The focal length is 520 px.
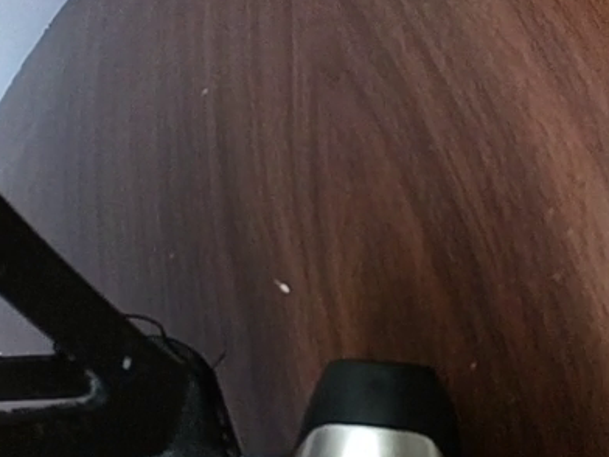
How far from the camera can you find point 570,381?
0.092 meters

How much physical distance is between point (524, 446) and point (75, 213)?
0.767 feet

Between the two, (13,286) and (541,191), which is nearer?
(13,286)

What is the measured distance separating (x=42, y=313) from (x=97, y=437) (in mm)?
21

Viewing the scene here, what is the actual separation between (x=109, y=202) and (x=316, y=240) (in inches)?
4.98

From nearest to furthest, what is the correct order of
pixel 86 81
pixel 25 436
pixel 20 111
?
pixel 25 436
pixel 86 81
pixel 20 111

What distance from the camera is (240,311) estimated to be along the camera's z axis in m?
0.157

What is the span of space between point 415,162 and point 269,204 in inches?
1.94

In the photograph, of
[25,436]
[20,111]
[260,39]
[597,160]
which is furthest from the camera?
[20,111]

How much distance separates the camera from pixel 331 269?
137 mm

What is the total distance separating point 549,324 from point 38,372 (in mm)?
118

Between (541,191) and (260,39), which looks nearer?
(541,191)

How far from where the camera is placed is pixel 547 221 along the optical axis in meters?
0.102

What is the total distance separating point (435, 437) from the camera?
0.079 meters

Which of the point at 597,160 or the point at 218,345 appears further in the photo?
the point at 218,345

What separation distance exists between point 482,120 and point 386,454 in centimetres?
7.9

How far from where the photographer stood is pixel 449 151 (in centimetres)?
12.1

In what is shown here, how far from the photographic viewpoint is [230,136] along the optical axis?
17.7cm

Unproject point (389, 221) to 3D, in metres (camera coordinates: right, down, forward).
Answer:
(0.021, -0.002, 0.129)

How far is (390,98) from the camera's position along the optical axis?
5.36 inches

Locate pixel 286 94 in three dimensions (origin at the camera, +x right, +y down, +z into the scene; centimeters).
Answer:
(-0.6, -4.3, 16.3)

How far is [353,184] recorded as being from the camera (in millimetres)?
138

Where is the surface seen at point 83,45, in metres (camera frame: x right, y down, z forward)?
(-0.142, -0.118, 0.304)
